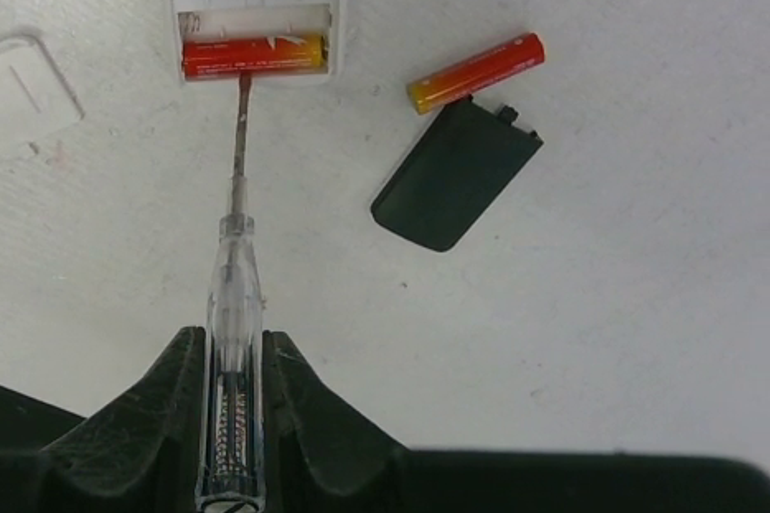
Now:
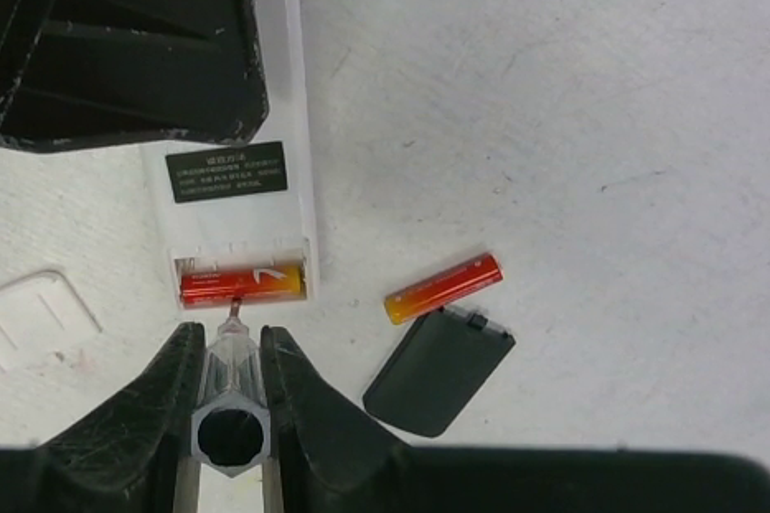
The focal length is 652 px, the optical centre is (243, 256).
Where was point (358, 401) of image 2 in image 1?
[366, 211]
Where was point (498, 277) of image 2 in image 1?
[540, 59]
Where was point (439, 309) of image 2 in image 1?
[468, 97]
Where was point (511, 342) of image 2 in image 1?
[538, 143]
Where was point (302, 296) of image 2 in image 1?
[323, 68]
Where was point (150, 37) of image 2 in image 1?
out of view
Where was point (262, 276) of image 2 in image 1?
[279, 42]
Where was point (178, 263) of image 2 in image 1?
[182, 19]
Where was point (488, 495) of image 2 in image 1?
on the gripper
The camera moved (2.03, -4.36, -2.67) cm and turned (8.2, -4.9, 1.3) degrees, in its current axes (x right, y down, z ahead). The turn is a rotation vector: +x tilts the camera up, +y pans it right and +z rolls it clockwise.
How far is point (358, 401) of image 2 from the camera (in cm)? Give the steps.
Same point in image 1: (366, 211)
Lens distortion: small
With the camera's turn undone = (366, 211) rotated by (-8.2, 4.9, -1.3) degrees = (425, 301)
Parallax in y = 301 - 401 = -100 px
Pixels from centre = 301 - 256 = 45 px
Depth = (focal length * move down - pixels from centre * move ahead) / parallax = (652 * (-4.36) - 45 * (-2.67)) / (-100) = (-2842.72 - (-120.15)) / (-100) = -2722.57 / (-100) = 27.2 cm
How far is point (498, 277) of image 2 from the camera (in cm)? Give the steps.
Same point in image 1: (540, 59)
Lens distortion: small
With the camera's turn undone = (540, 59) rotated by (-8.2, 4.9, -1.3) degrees = (595, 144)
Parallax in y = 144 - 277 = -133 px
Pixels from centre = 144 - 256 = -112 px
Depth = (focal length * move down - pixels from centre * move ahead) / parallax = (652 * (-4.36) - (-112) * (-2.67)) / (-133) = (-2842.72 - 299.04) / (-133) = -3141.76 / (-133) = 23.6 cm
